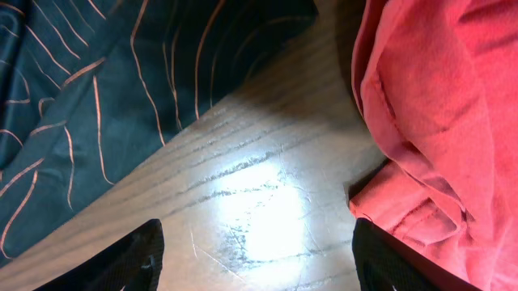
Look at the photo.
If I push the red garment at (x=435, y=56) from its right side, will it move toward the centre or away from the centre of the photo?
toward the centre
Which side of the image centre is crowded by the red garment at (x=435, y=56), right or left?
right
